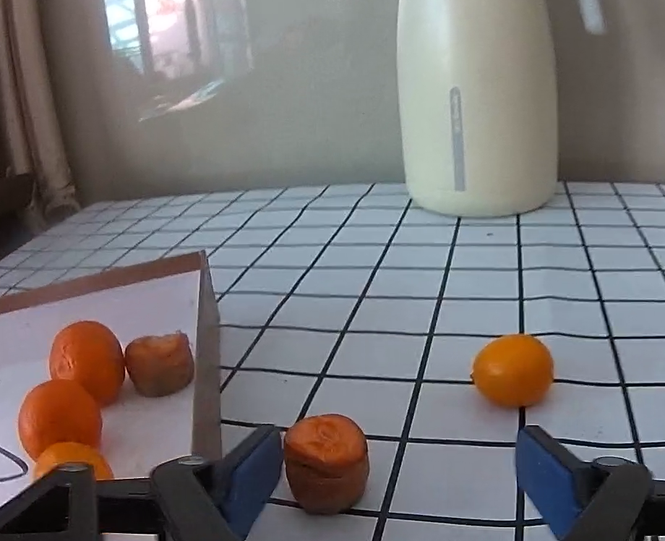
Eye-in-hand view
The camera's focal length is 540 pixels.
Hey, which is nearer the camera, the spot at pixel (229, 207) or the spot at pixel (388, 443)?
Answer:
spot at pixel (388, 443)
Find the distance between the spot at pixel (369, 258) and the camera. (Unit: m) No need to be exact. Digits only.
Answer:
0.38
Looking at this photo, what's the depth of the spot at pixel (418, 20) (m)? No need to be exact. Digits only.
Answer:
0.38
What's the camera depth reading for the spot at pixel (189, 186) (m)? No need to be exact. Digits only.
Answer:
0.65
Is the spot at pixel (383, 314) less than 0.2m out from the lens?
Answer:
nope
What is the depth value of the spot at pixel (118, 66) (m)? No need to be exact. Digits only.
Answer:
0.61
